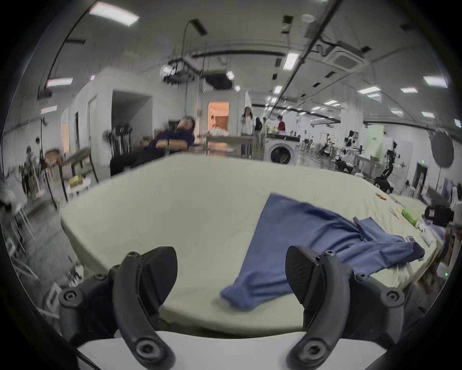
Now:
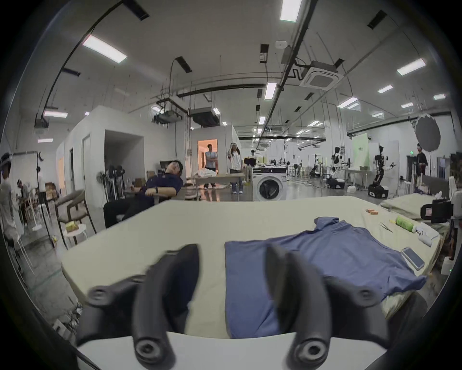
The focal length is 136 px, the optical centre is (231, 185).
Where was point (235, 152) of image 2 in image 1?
[248, 116]
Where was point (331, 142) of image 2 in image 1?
[346, 125]
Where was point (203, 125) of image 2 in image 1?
[216, 88]
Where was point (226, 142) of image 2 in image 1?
[238, 107]
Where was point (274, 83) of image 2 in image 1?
[296, 54]
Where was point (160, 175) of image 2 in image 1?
[170, 131]
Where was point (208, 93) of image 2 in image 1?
[224, 56]
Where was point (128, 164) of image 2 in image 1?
[136, 123]
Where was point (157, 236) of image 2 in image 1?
[171, 183]
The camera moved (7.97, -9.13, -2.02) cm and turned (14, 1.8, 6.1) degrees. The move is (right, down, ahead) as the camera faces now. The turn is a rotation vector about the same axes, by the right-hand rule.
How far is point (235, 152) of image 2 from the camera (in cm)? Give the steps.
Same point in image 1: (248, 116)
Lens distortion: too large to triangulate
Depth by eye ≈ 410.5 cm
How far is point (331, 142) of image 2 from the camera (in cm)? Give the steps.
Same point in image 1: (346, 125)
Lens distortion: too large to triangulate
Depth by eye ≈ 569.1 cm
